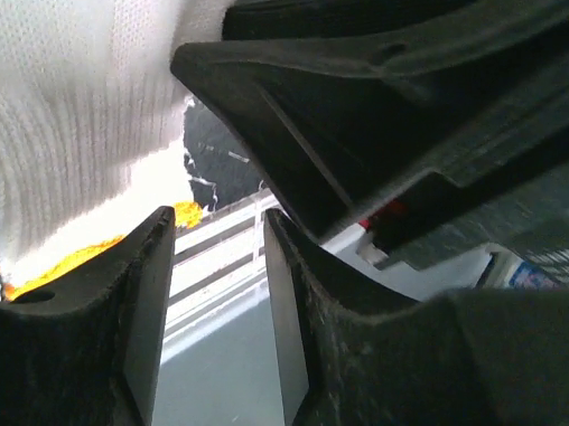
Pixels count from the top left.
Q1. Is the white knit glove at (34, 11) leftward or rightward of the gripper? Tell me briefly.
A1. Should be left.

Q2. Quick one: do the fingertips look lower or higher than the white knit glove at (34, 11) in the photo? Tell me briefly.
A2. In the photo, the fingertips appear lower than the white knit glove at (34, 11).

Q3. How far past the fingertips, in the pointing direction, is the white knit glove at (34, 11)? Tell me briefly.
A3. 2.3cm or so.

